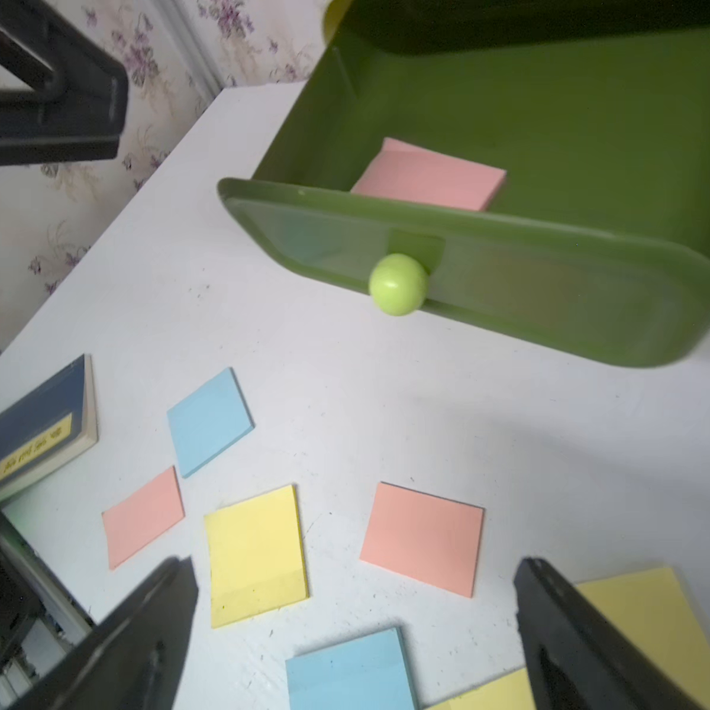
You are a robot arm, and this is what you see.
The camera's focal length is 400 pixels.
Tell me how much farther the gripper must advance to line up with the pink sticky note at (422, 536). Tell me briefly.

132 millimetres forward.

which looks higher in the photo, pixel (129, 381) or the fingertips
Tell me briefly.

Pixel (129, 381) is higher in the photo.

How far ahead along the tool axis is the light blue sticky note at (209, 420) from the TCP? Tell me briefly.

253 millimetres ahead.

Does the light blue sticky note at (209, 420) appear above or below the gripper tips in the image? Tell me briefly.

The light blue sticky note at (209, 420) appears above the gripper tips in the image.

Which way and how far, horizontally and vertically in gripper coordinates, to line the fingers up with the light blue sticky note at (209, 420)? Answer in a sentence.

It's 134 millimetres to the left and 138 millimetres down.

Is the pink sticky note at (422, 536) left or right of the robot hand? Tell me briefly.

Right, as far as I can tell.

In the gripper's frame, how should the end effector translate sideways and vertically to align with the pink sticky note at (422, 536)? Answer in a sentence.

To line the gripper up with the pink sticky note at (422, 536) in its own frame, it should move 52 millimetres to the right and 141 millimetres down.

